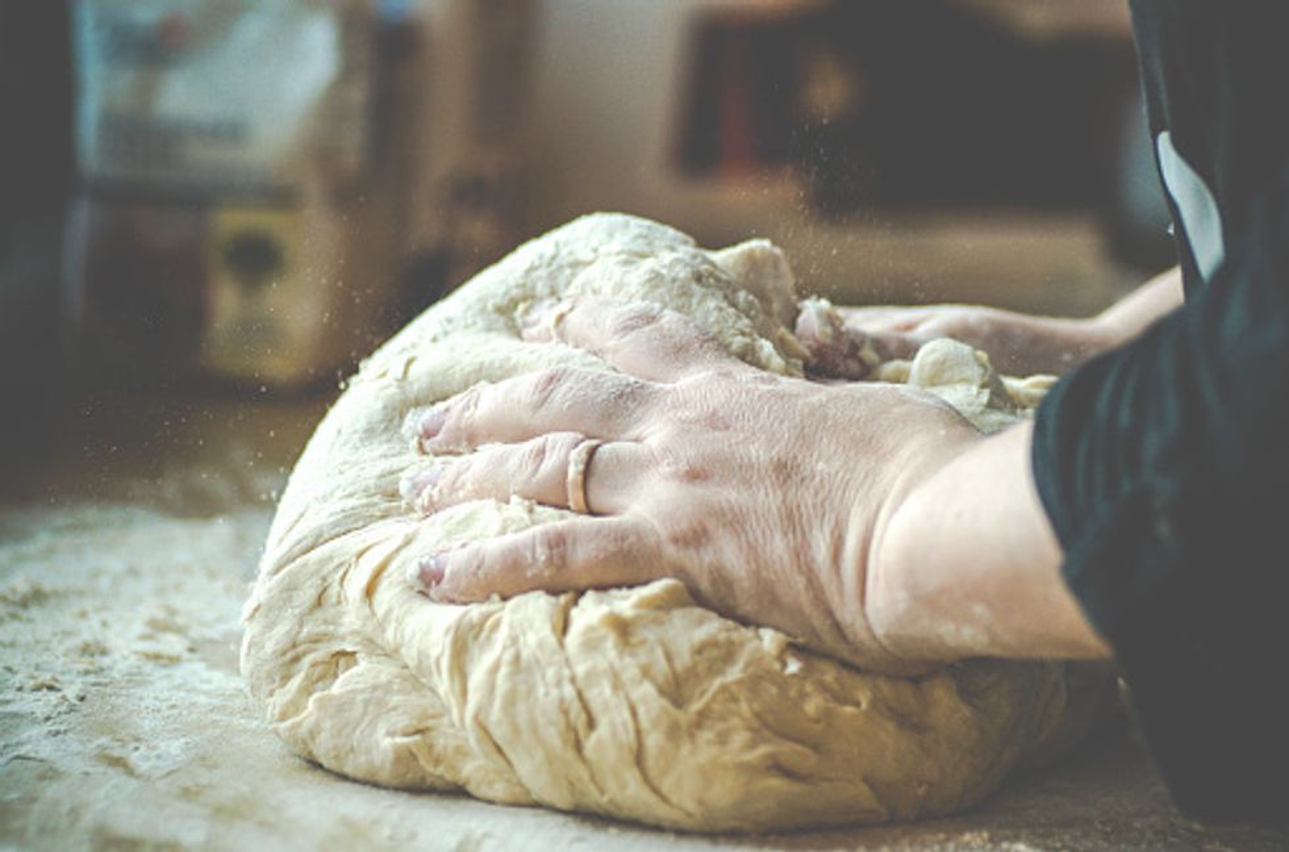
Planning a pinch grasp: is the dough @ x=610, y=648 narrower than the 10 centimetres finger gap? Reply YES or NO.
NO
